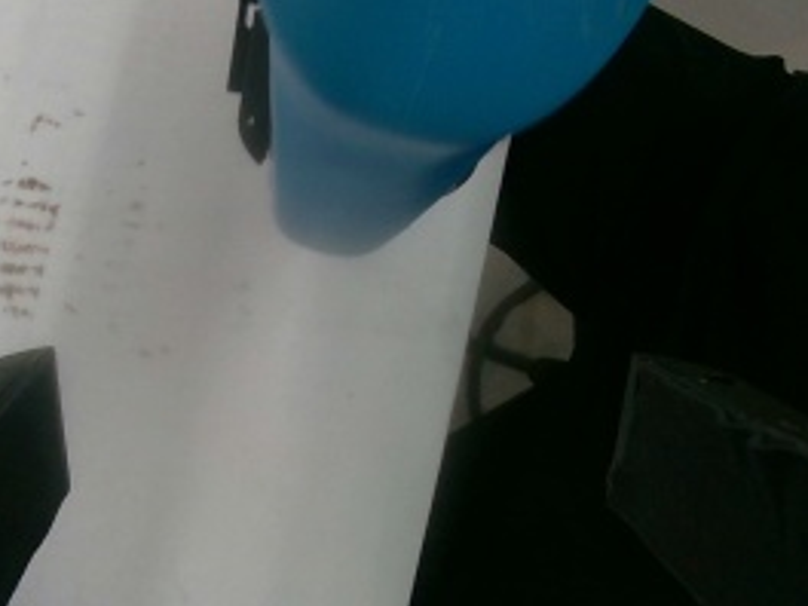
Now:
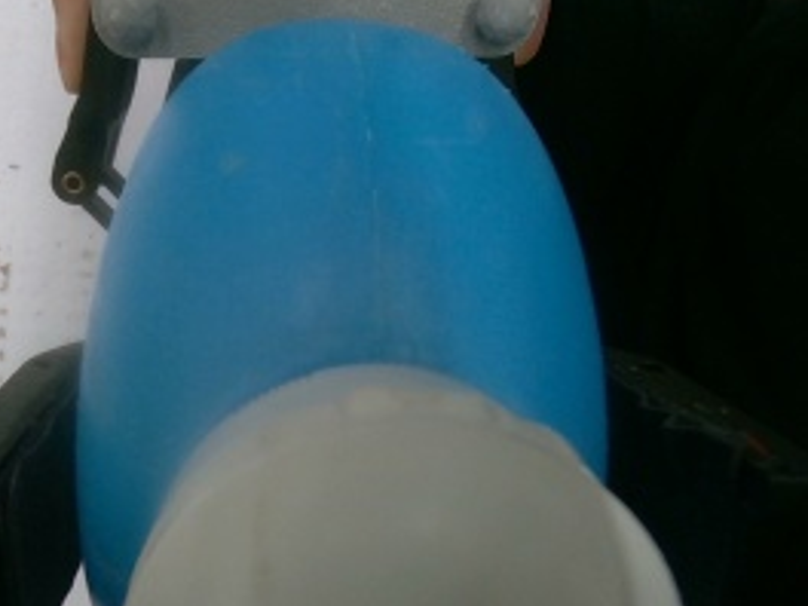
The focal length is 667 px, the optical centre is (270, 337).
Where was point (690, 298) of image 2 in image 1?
[710, 334]
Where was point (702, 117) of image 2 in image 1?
[732, 167]
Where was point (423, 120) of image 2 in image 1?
out of view
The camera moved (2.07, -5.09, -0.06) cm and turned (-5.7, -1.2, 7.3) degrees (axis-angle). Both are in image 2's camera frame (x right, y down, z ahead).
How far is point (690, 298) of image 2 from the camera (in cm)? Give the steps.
Match in image 1: (710, 334)
Lens distortion: small
Corrected for the turn = (710, 334) rotated by (5.7, 1.2, -7.3) degrees = (726, 209)
Shift in y = 209 - 298 = -89 px
Pixels from centre = 209 - 337 = -128 px
Depth = (focal length * move down - pixels from centre * move ahead) / shift = (667 * (-5.09) - (-128) * (-0.06)) / (-89) = (-3395.03 - 7.68) / (-89) = -3402.71 / (-89) = 38.2 cm
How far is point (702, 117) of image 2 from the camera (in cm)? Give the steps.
Match in image 1: (732, 167)
Lens distortion: small
Corrected for the turn = (732, 167) rotated by (5.7, 1.2, -7.3) degrees = (739, 29)
Shift in y = 29 - 117 = -88 px
Pixels from centre = 29 - 337 = -308 px
Depth = (focal length * move down - pixels from centre * move ahead) / shift = (667 * (-5.09) - (-308) * (-0.06)) / (-88) = (-3395.03 - 18.48) / (-88) = -3413.51 / (-88) = 38.8 cm
